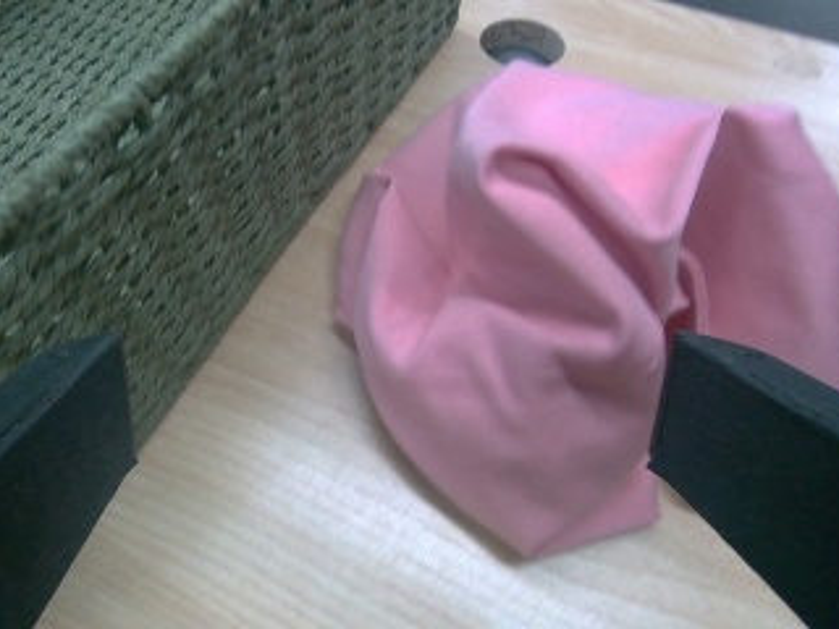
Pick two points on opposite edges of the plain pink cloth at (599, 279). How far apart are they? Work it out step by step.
Actual span ≈ 14.1 cm
Opposite edges: (388, 429), (803, 135)
Span in the image = √((803 − 388)² + (429 − 135)²) = 509 px
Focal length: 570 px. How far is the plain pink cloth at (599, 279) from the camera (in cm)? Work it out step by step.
Distance = focal length × actual span ÷ span in the image = 570 × 14.1 ÷ 509 = 15.8 cm
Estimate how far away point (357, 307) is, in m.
0.20
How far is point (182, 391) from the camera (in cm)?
22.0
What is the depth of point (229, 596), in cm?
18.5
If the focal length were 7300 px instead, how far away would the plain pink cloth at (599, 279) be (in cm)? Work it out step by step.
Distance = focal length × actual span ÷ span in the image = 7300 × 14.1 ÷ 509 = 202.2 cm
